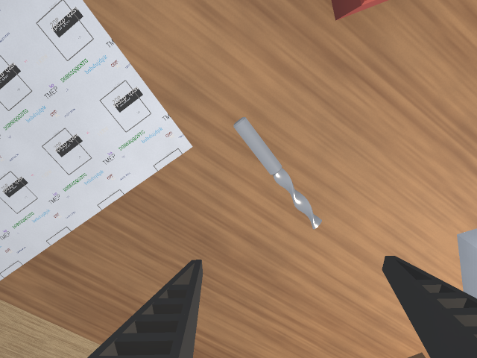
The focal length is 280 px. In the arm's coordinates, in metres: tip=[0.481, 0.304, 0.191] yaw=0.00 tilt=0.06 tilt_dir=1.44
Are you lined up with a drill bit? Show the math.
Drill bit: at (274, 168)
Spot straight below the gripper: (265, 179)
Error right in the image ≈ 0.005 m
Error up in the image ≈ 0.012 m
Image right, in the arm's axes = (cos(yaw), sin(yaw)) = (cos(0.00), sin(0.00)) = (1.000, 0.000)
Image up, in the arm's axes = (-sin(yaw), cos(yaw)) = (0.000, 1.000)
Move = error right × image right + error up × image up = 0.005 × (1.000, 0.000) + 0.012 × (0.000, 1.000) = (0.005, 0.012) m
Target = tip + move = (0.481, 0.304) + (0.005, 0.012) = (0.486, 0.316) m
Distance to move = √(0.005² + 0.012²) = 0.013 m
Lined up (within 0.02 m)? 0.013 < 0.02, so yes
